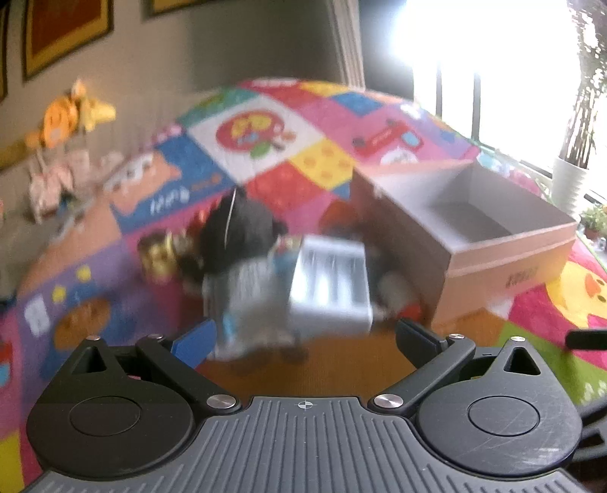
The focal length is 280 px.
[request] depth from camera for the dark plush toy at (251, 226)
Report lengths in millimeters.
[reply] 237 millimeters
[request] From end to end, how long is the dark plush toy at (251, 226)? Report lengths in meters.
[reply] 0.085 meters
